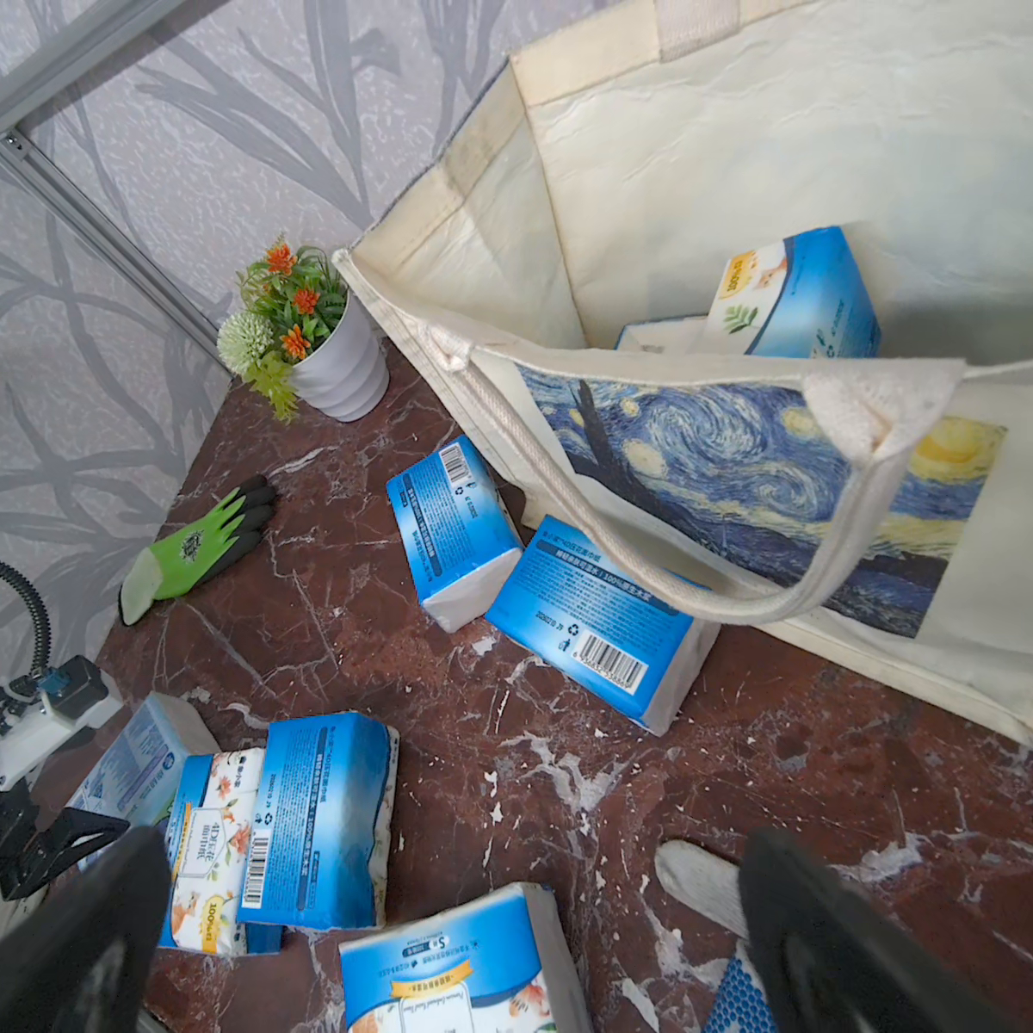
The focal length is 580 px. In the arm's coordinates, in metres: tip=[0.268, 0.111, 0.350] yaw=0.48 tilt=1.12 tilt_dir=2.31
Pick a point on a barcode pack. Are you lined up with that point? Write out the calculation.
Barcode pack: at (460, 535)
Going straight down, the gripper lands at: (714, 916)
Offset right in the picture: about -0.128 m
Offset up in the picture: about 0.243 m
Picture right, in the arm's axes = (cos(yaw), sin(yaw)) = (cos(0.48), sin(0.48)) = (0.887, 0.462)
Picture up, in the arm's axes = (-sin(yaw), cos(yaw)) = (-0.462, 0.887)
Move = offset right * picture right + offset up * picture up = -0.128 * (0.887, 0.462) + 0.243 * (-0.462, 0.887) = (-0.226, 0.156) m
Target = tip + move = (0.268, 0.111) + (-0.226, 0.156) = (0.042, 0.267) m
Length of the move = sqrt((-0.226)^2 + 0.156^2) = 0.275 m
Lined up (within 0.02 m)? 0.275 >= 0.02, so no
